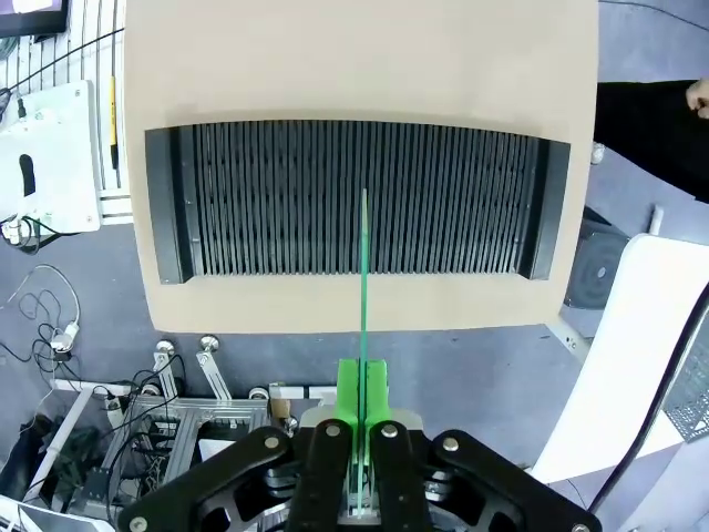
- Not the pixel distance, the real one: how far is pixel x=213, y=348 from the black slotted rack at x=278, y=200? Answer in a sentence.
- From pixel x=213, y=348 to the black slotted rack at x=278, y=200 it is 1252mm.
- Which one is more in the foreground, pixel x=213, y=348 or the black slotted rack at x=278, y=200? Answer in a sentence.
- Between the black slotted rack at x=278, y=200 and pixel x=213, y=348, the nearer to the camera turns out to be the black slotted rack at x=278, y=200.
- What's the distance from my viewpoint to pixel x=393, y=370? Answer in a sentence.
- Pixel x=393, y=370 appears at a camera distance of 1701mm.
